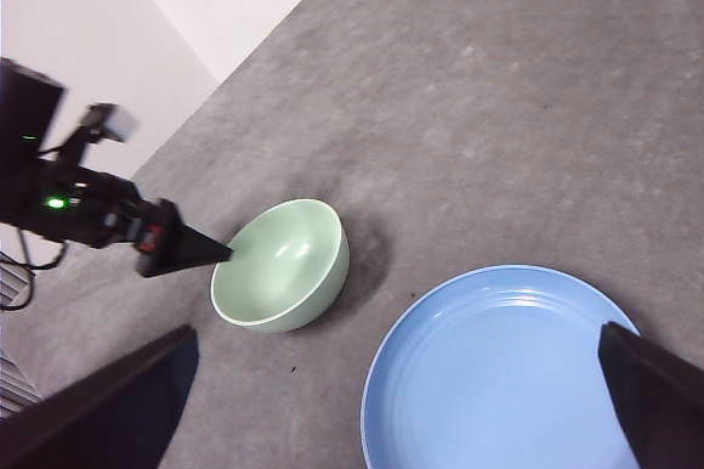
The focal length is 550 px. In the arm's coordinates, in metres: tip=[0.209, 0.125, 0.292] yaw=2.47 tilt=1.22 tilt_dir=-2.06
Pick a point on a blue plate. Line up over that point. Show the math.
Blue plate: at (487, 406)
Going straight down, the gripper lands: below the picture
Gap right in the picture ≈ -0.053 m
Gap up in the picture ≈ 0.115 m
Picture right, in the arm's axes = (cos(yaw), sin(yaw)) = (cos(2.47), sin(2.47)) = (-0.783, 0.622)
Picture up, in the arm's axes = (-sin(yaw), cos(yaw)) = (-0.622, -0.783)
Move = gap right × picture right + gap up × picture up = -0.053 × (-0.783, 0.622) + 0.115 × (-0.622, -0.783) = (-0.030, -0.123) m
Goal = tip + move = (0.209, 0.125) + (-0.030, -0.123) = (0.179, 0.002) m
Length of the move = √((-0.030)² + (-0.123)²) = 0.127 m
Already lined up (within 0.02 m)? 0.127 ≥ 0.02, so no
